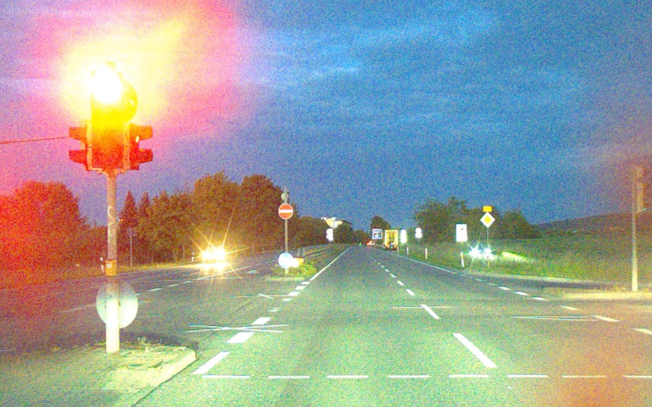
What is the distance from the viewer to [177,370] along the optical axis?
9873 mm

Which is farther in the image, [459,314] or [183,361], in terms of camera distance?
[459,314]

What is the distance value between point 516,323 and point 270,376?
26.1ft

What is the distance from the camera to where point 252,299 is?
77.7 feet

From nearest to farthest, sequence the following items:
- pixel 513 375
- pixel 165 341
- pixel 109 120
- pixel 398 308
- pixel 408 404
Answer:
pixel 408 404 → pixel 513 375 → pixel 109 120 → pixel 165 341 → pixel 398 308

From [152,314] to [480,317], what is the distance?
23.9 ft

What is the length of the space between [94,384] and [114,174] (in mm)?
2786

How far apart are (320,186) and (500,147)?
45.9 feet

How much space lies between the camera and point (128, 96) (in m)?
11.0

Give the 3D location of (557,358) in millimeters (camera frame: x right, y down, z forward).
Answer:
(3144, 2002, 11343)

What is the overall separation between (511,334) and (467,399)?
6.35 meters

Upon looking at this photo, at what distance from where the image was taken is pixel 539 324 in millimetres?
16354

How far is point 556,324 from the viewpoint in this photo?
642 inches

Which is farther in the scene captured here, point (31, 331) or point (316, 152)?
point (316, 152)

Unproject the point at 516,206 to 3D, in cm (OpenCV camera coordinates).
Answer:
(1027, 16, 4544)

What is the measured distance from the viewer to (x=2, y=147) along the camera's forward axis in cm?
3585

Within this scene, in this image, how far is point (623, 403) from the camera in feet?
26.3

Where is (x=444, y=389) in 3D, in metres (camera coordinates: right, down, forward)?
(1.25, 1.85, 8.80)

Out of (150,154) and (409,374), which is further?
(150,154)

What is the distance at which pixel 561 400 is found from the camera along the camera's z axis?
816 centimetres

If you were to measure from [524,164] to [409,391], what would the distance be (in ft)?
125

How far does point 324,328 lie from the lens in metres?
15.4

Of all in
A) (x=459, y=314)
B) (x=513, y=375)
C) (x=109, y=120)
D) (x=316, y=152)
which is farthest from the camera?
(x=316, y=152)
